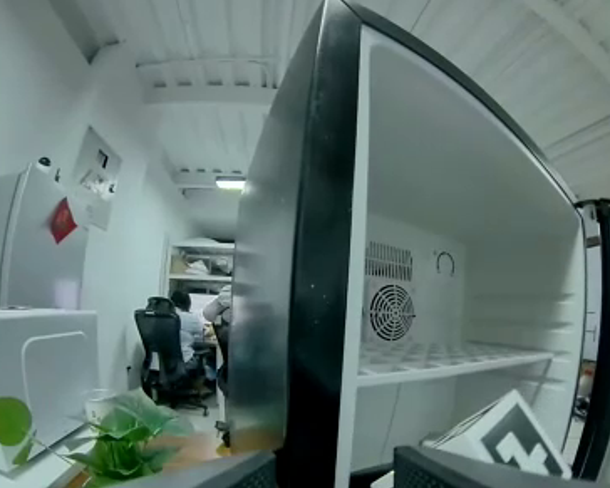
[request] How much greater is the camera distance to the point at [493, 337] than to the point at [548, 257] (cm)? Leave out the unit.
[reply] 4.7
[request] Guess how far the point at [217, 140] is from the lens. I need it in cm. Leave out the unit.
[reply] 305.8
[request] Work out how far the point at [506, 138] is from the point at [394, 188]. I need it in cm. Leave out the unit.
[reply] 13.2
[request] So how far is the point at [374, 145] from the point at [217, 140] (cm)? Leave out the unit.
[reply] 326.2
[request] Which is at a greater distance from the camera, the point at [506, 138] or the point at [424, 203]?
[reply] point at [424, 203]
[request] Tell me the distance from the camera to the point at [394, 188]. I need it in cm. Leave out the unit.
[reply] 29.1
